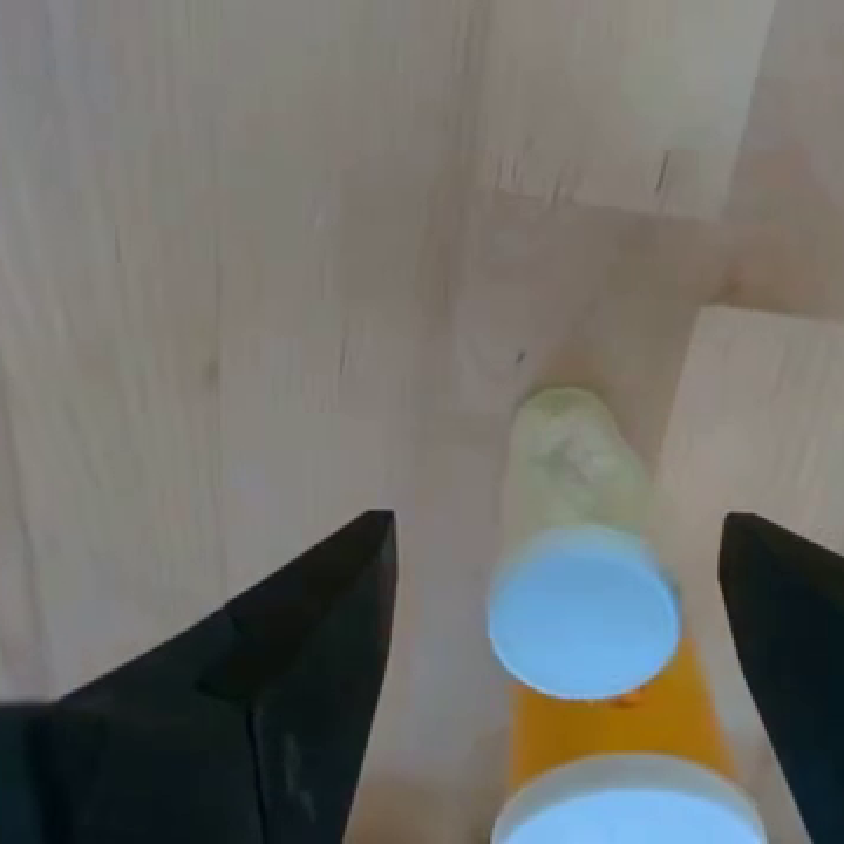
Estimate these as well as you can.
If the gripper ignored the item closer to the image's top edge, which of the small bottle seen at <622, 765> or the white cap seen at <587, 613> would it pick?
the small bottle
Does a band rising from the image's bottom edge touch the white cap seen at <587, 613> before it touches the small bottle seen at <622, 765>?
no
